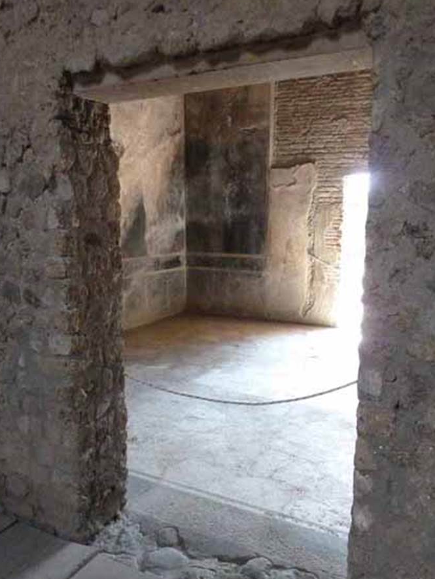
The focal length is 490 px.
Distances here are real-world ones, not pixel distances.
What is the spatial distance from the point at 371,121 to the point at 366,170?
515 cm

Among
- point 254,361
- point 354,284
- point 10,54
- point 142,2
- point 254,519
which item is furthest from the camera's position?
point 354,284

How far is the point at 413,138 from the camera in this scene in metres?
1.22

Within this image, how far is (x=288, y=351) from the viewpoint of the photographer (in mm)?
5224

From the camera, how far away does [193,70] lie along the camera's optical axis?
1.54 metres

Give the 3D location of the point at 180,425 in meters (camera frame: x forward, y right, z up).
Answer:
(3.24, -0.25, -0.90)

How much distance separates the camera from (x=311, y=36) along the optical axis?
134 centimetres

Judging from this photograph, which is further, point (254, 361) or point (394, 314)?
point (254, 361)

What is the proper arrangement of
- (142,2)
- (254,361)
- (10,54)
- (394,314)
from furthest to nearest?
(254,361), (10,54), (142,2), (394,314)

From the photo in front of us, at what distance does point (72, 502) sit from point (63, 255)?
3.26ft

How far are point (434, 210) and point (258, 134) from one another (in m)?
5.74

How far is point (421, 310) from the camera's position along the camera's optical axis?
1.26m

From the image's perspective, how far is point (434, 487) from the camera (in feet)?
4.22

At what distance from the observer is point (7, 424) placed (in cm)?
209

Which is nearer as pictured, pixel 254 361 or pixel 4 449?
pixel 4 449

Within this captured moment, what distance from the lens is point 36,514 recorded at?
6.79 feet

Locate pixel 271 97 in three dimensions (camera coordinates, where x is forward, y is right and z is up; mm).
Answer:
(6514, 724, 2555)

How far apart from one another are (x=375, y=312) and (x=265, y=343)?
4270 mm

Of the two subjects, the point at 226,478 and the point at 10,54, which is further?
the point at 226,478

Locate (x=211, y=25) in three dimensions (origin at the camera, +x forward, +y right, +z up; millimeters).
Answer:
(1437, -17, 773)

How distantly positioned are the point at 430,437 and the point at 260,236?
18.4 ft

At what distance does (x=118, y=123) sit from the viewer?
575cm

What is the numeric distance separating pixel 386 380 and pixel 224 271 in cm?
576
